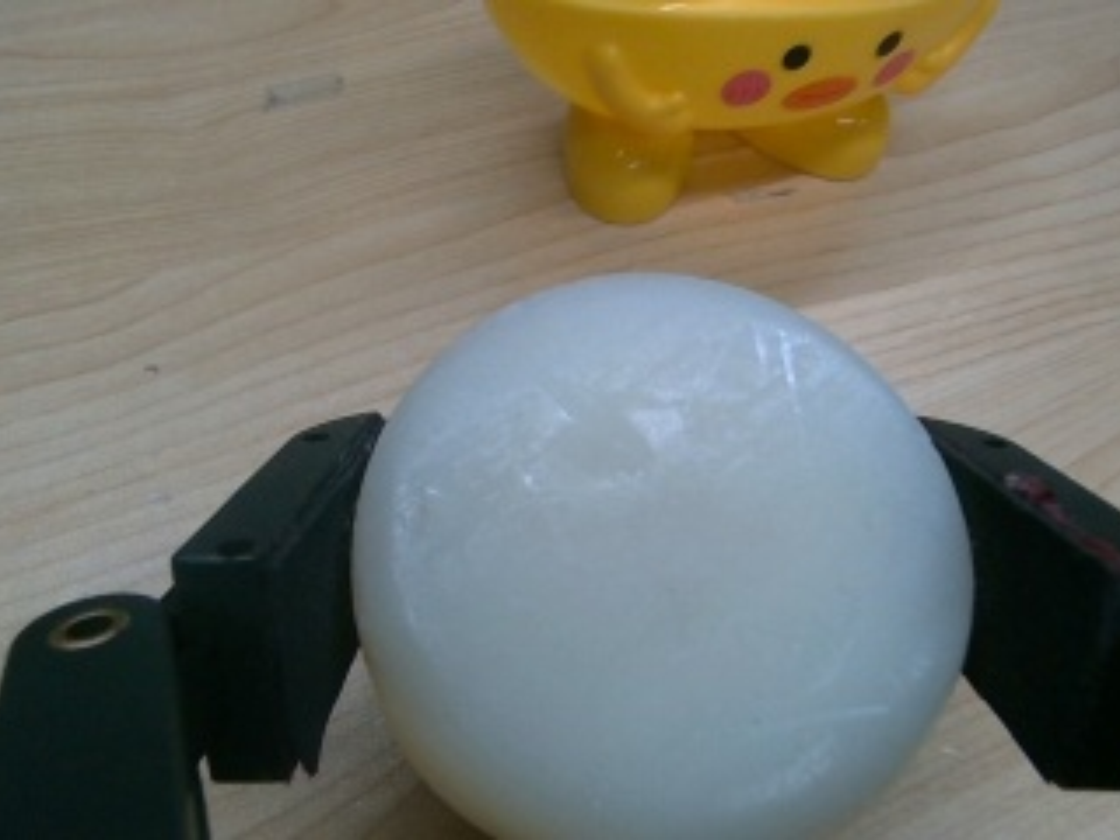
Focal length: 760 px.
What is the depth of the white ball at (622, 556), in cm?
7.7
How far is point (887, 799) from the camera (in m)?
0.124
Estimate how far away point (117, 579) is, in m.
0.134
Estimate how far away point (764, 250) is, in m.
0.186
